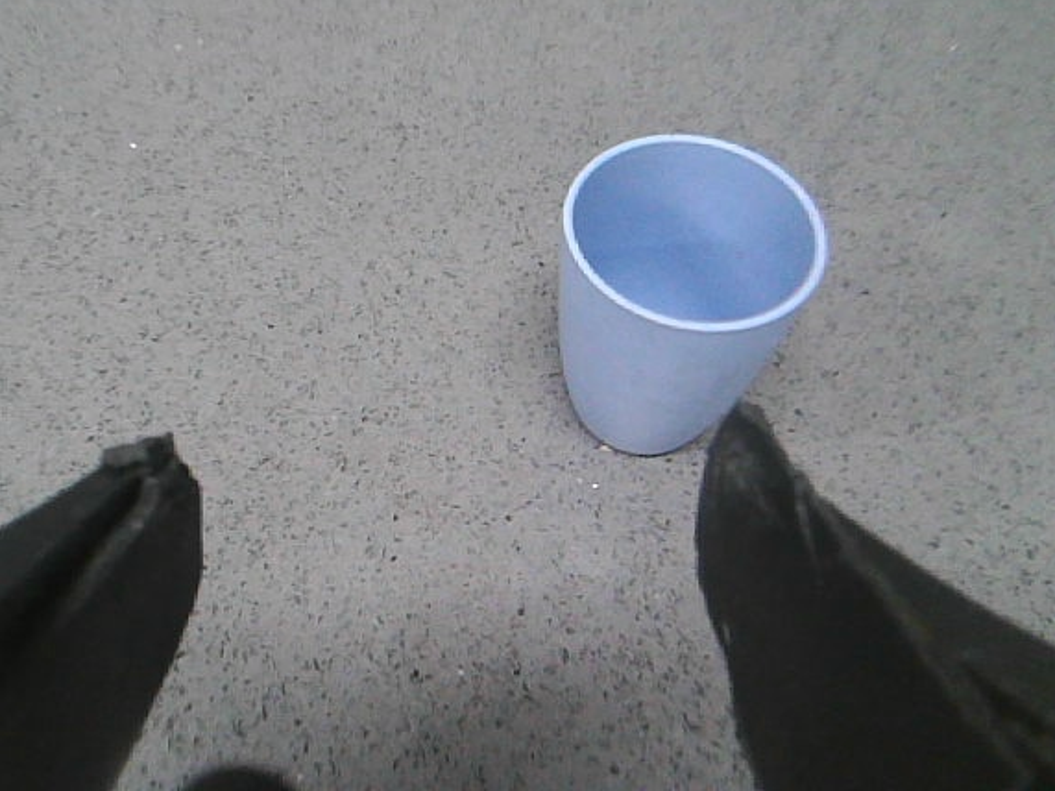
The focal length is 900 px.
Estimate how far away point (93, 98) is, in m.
0.47
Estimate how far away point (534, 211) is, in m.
0.42
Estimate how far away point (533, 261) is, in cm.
40.3
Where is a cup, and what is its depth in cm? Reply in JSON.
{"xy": [693, 246], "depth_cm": 33.1}
